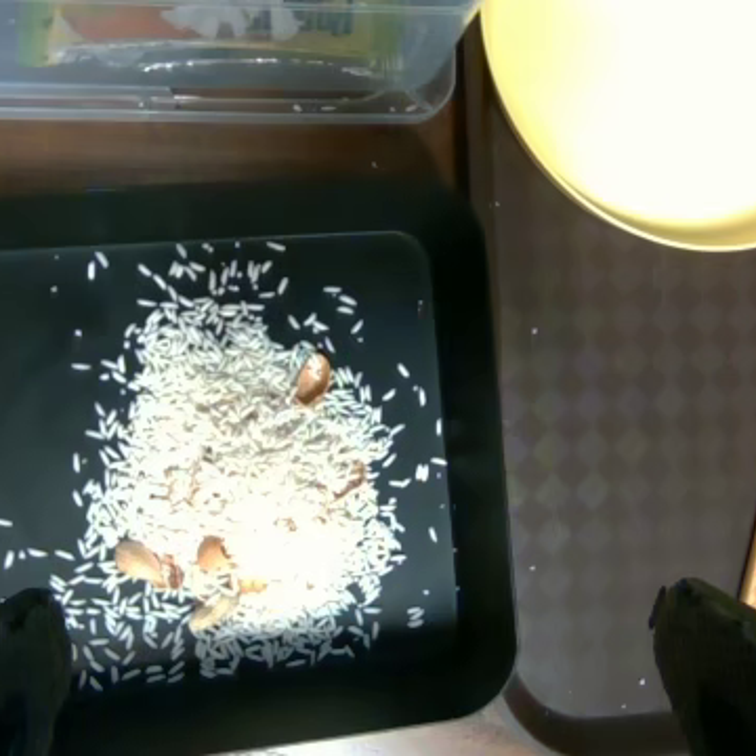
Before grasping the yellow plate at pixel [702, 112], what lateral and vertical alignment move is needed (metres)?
Correction is 0.15m right and 0.05m up.
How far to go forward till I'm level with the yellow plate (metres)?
0.24m.
